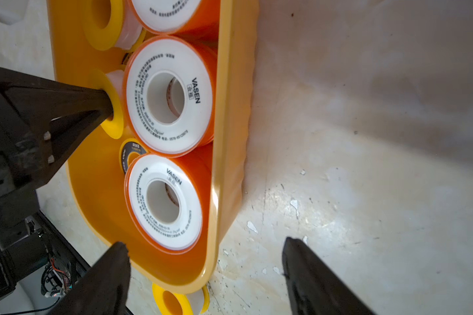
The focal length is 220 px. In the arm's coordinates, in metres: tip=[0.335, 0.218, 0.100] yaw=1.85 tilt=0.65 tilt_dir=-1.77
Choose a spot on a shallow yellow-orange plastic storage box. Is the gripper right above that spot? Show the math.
Shallow yellow-orange plastic storage box: pixel (180, 272)
Where the gripper would land: (274, 181)
Offset right in the image ≈ -0.045 m
Offset up in the image ≈ -0.054 m
Image right, in the arm's axes = (cos(yaw), sin(yaw)) = (cos(1.85), sin(1.85)) = (-0.276, 0.961)
Image up, in the arm's axes = (-sin(yaw), cos(yaw)) = (-0.961, -0.276)
Move = offset right * image right + offset up * image up = -0.045 * (-0.276, 0.961) + (-0.054) * (-0.961, -0.276) = (0.064, -0.028) m
Target = tip + move = (0.335, 0.218) + (0.064, -0.028) = (0.399, 0.190) m
Length of the move = sqrt(0.064^2 + (-0.028)^2) = 0.070 m
Lined up (within 0.02 m)? 0.070 >= 0.02, so no
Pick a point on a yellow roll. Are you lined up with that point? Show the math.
Yellow roll: pixel (180, 307)
Where the gripper would land: (274, 181)
Offset right in the image ≈ -0.084 m
Offset up in the image ≈ -0.145 m
Image right, in the arm's axes = (cos(yaw), sin(yaw)) = (cos(1.85), sin(1.85)) = (-0.276, 0.961)
Image up, in the arm's axes = (-sin(yaw), cos(yaw)) = (-0.961, -0.276)
Move = offset right * image right + offset up * image up = -0.084 * (-0.276, 0.961) + (-0.145) * (-0.961, -0.276) = (0.163, -0.041) m
Target = tip + move = (0.335, 0.218) + (0.163, -0.041) = (0.498, 0.177) m
Length of the move = sqrt(0.163^2 + (-0.041)^2) = 0.168 m
Lined up (within 0.02 m)? 0.168 >= 0.02, so no
